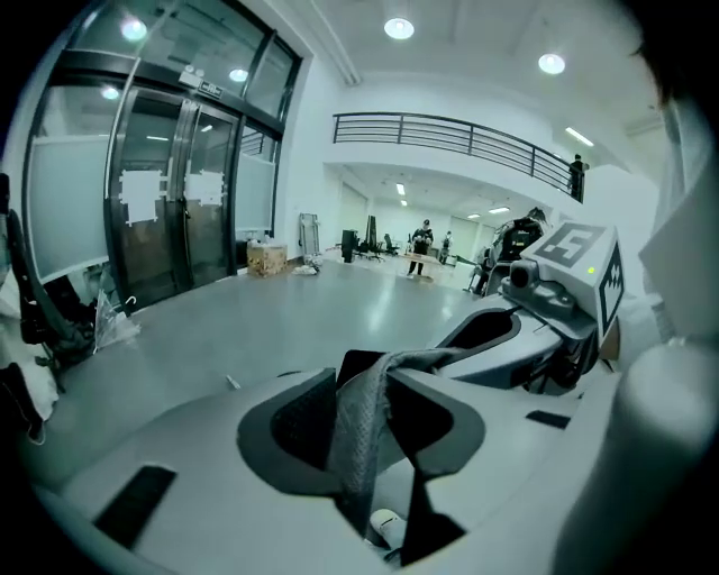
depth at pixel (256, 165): 2.21 metres
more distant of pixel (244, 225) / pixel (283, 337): pixel (244, 225)
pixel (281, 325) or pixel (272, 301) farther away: pixel (272, 301)
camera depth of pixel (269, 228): 2.96 metres
